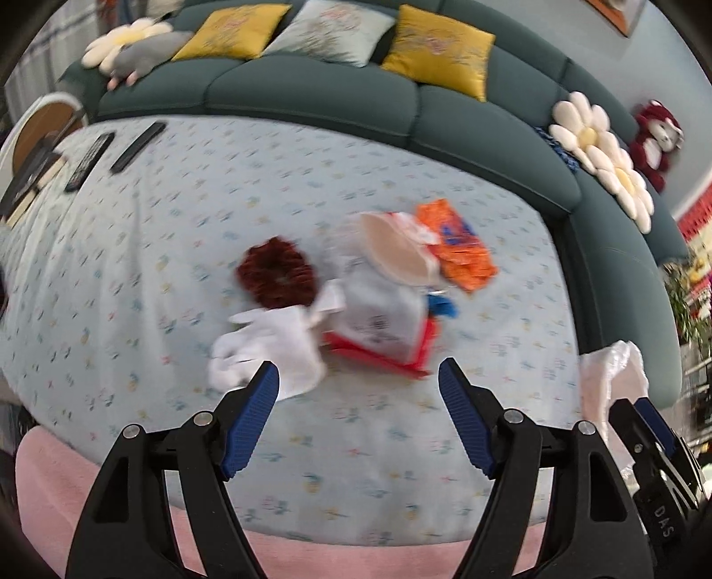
**Judge whether pixel 341,92 lies more than 40 centimetres away from the camera.**
yep

**Seen from the camera, which is farther off, pixel 167,386 or pixel 212,99?**
pixel 212,99

**In this picture, how far from the camera is pixel 439,183?**
~41.6 centimetres

**Which is the more distant of pixel 221,73 and pixel 362,265?**
pixel 221,73

**How much is the distance from pixel 144,423 to pixel 221,73?**
~104.5 centimetres

**Estimate the camera's range to pixel 144,423.**
~17.4 centimetres

